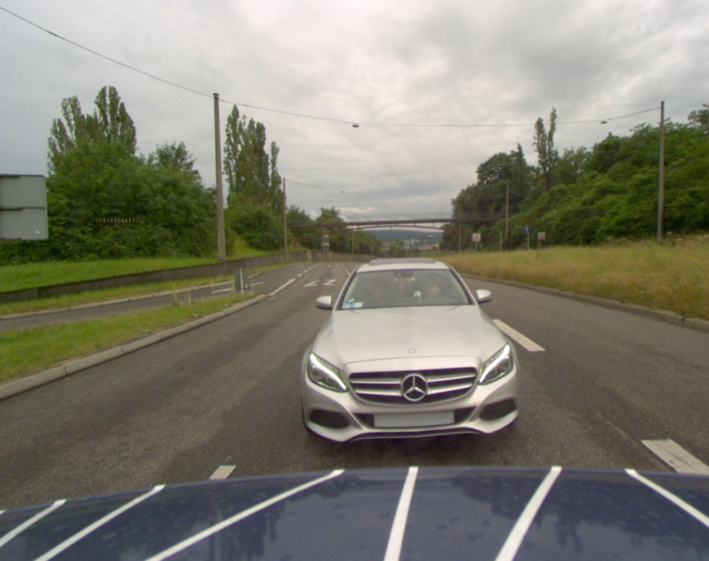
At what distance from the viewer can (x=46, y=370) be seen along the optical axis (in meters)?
7.00

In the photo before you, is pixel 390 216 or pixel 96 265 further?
pixel 390 216

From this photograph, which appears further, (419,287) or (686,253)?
(686,253)

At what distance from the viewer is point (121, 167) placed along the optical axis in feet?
103

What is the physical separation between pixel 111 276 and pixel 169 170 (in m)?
11.9

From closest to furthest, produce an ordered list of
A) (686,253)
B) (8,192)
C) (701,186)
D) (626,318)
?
(626,318), (686,253), (8,192), (701,186)

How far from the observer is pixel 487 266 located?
820 inches

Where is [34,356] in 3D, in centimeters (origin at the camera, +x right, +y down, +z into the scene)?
(-499, 118, 767)

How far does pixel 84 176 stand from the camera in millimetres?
29745

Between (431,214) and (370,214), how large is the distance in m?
11.1

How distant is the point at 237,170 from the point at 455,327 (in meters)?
72.0

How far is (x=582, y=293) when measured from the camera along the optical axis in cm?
1173

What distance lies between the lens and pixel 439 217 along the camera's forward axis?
73.9m

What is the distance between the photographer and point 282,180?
73.7m

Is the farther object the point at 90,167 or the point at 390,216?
the point at 390,216

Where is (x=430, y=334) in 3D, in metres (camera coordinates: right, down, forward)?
(0.71, 0.48, 3.77)

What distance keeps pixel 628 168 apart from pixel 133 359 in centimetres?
5633

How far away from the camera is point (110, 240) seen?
2910cm

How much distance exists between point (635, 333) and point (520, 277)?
10.1 metres

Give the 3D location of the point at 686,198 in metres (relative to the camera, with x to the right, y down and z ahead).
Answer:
(23.60, -5.74, 26.55)

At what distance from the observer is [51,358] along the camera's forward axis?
7538 mm

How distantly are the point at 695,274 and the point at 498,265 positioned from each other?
1186 centimetres

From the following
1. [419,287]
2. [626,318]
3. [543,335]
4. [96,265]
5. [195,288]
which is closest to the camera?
[419,287]
